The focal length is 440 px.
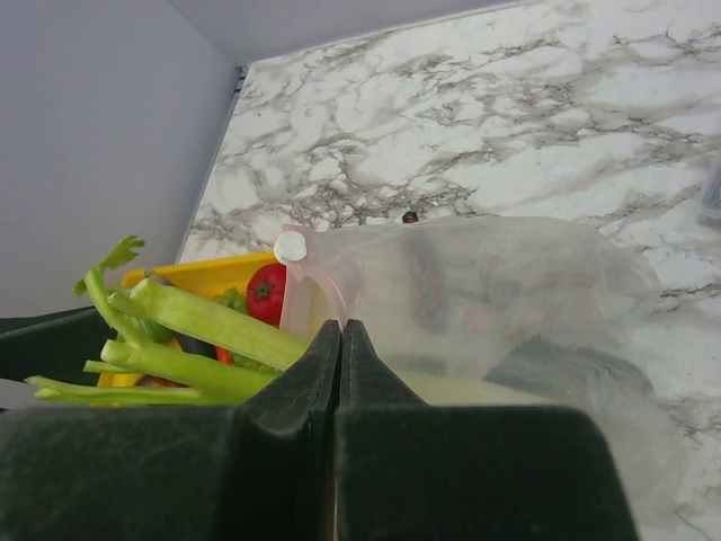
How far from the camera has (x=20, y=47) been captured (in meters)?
0.605

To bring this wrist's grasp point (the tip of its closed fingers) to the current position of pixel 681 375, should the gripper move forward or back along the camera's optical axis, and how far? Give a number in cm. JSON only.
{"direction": "forward", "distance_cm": 24.1}

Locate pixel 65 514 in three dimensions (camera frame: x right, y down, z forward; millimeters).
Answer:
(-20, 16, 29)

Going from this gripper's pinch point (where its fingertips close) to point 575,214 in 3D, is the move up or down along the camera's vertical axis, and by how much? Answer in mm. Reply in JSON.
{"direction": "up", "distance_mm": 83}

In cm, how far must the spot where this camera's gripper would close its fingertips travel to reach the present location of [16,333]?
17.4

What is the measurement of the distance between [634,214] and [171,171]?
742 mm

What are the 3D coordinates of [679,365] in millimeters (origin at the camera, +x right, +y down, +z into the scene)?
(284, 83, 392)

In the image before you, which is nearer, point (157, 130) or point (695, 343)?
point (695, 343)

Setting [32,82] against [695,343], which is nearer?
[695,343]

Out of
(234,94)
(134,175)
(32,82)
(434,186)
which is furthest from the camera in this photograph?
(234,94)

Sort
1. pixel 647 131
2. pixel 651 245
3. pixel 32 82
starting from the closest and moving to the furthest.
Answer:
pixel 651 245 < pixel 647 131 < pixel 32 82

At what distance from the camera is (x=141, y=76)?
2.465ft

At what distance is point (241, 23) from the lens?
2.616 feet

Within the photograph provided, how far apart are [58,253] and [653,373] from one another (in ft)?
2.567

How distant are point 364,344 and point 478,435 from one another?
0.283 feet

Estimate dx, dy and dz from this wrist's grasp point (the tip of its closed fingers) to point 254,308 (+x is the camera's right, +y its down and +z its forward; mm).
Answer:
(-135, 26, 422)

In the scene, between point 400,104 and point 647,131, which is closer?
point 647,131

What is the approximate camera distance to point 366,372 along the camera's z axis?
3.84 inches

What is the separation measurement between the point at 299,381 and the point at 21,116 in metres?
0.736

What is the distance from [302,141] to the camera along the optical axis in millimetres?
727

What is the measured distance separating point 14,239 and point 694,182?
0.840m

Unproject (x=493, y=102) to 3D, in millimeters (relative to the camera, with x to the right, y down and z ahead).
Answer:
(171, -224, 576)

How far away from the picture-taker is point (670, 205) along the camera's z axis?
0.437 metres

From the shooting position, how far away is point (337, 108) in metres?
0.712

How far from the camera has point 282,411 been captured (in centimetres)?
7.6

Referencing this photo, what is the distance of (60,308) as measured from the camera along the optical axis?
2.198 ft
